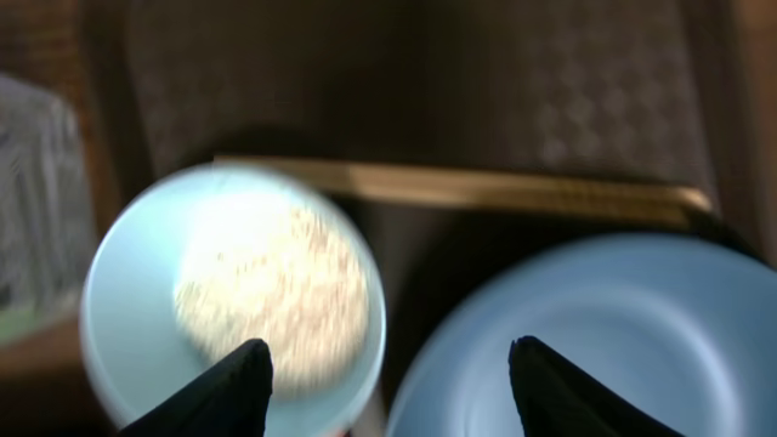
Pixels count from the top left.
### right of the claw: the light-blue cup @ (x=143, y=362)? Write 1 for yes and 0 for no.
0

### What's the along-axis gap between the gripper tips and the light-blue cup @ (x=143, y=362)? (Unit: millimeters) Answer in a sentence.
Moving straight along its axis, the tool tip reaches the level of the light-blue cup @ (x=143, y=362) after 56 mm.

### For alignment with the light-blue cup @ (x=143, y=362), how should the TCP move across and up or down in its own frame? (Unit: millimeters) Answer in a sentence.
Aligning the claw with the light-blue cup @ (x=143, y=362) in the tool frame takes 109 mm to the left and 61 mm down.

